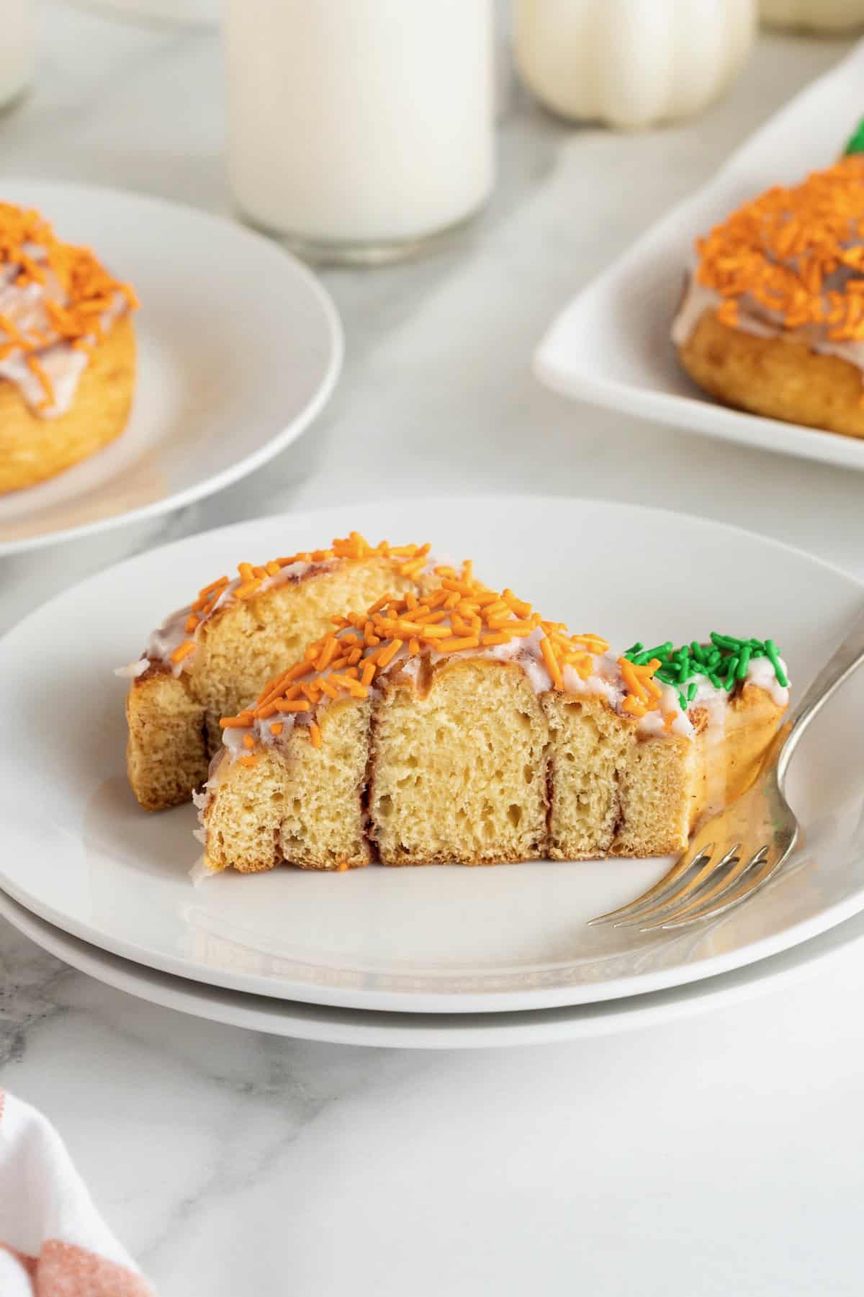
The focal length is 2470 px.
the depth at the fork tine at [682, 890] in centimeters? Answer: 41.6
